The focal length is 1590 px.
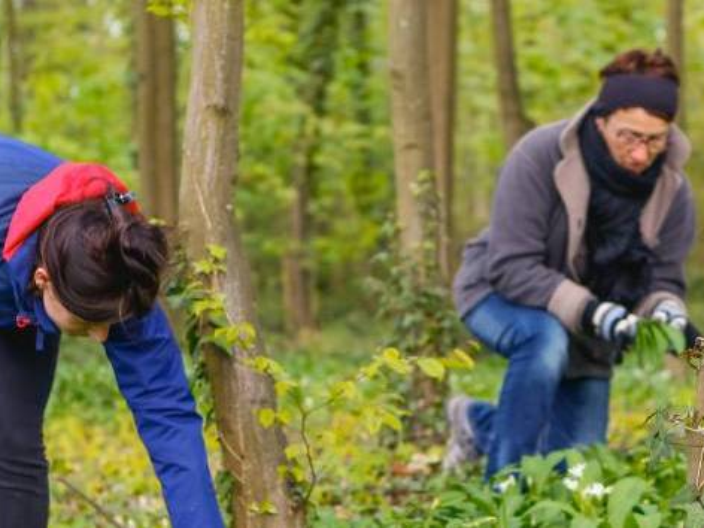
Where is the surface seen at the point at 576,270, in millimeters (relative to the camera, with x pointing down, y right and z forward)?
(25, 823, 5813)

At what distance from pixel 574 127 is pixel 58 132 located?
1401cm

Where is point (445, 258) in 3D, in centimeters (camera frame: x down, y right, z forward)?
(-3, 47, 801)

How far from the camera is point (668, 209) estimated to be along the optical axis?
5859 millimetres

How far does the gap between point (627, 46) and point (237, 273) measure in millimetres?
14060

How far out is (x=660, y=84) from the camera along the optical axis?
5.42 metres

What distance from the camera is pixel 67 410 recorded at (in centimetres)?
991

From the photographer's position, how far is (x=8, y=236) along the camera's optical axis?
365 cm

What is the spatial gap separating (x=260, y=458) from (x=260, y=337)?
374mm

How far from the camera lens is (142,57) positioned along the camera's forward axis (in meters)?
12.1

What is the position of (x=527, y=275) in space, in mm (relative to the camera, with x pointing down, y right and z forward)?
(40, 622, 5623)

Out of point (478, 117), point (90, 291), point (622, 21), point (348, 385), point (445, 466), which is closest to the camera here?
point (90, 291)

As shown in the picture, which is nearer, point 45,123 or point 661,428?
point 661,428

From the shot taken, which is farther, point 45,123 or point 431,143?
point 45,123

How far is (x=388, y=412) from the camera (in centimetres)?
444

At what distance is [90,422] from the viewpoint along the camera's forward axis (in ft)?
31.6

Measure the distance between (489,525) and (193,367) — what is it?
102 cm

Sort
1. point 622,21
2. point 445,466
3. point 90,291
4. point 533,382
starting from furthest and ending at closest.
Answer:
point 622,21, point 445,466, point 533,382, point 90,291

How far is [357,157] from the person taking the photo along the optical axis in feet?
63.7

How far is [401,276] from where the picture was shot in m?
7.56

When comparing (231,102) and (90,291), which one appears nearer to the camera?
(90,291)

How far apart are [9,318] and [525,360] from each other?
221 cm

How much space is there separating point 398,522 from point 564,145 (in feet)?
5.03
